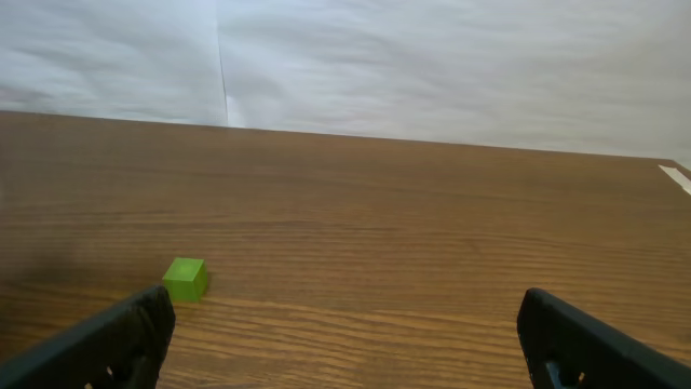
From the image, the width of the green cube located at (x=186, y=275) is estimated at 3.5 centimeters.
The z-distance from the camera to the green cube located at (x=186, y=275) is 30.5 centimeters.
